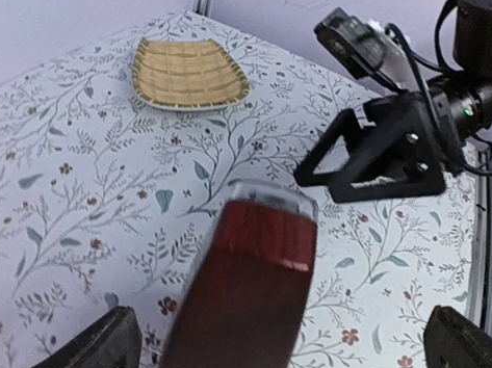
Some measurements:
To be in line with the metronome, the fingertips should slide 1.5 centimeters left.
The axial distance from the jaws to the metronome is 2.7 centimeters.
